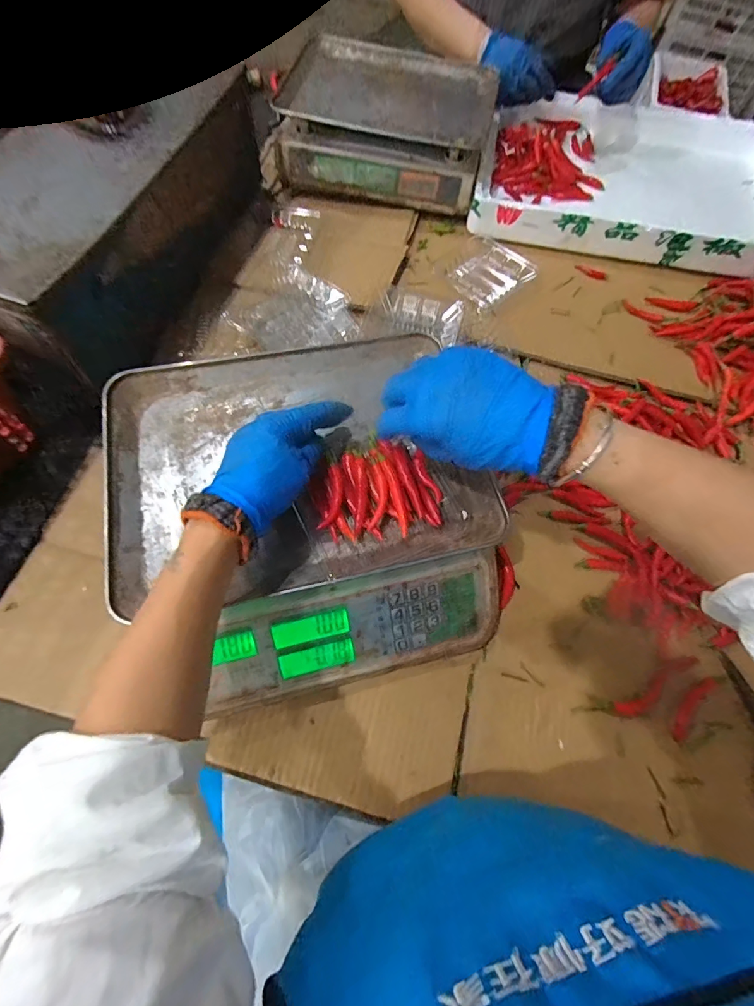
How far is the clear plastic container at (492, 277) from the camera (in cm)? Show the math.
Endpoints: (464, 300), (518, 253)
Actual size: about 10.9 cm
Size in pixels = sqrt((518 - 464)^2 + (300 - 253)^2) = 72 px
Focal length: about 420 px
Distance = focal length * actual size / size in pixels = 420 * 10.9 / 72 = 63.6 cm
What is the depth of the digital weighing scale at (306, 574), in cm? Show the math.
Endpoints: (103, 522), (507, 522)
Actual size: about 40.1 cm
Size in pixels = 507 - 103 = 404 px
Distance = focal length * actual size / size in pixels = 420 * 40.1 / 404 = 41.7 cm
